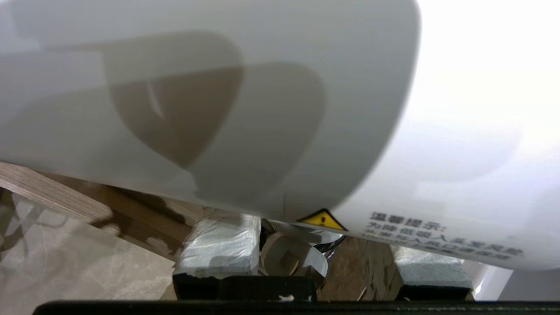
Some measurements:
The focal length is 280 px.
What depth would a depth sensor at the camera report for point (x=122, y=63)? Roughly is fine.
5 cm.
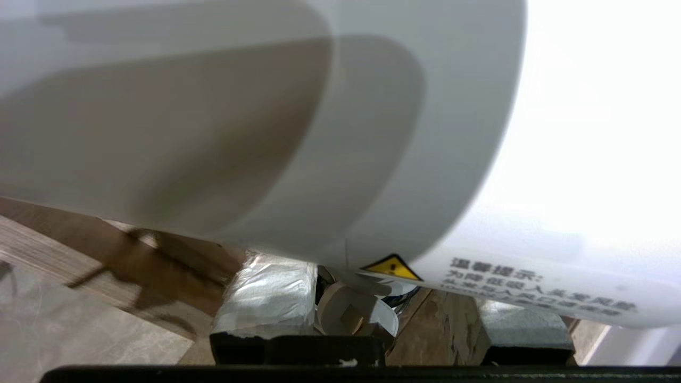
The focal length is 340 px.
What depth would a depth sensor at the camera report for point (x=101, y=125)? Roughly is fine.
5 cm.
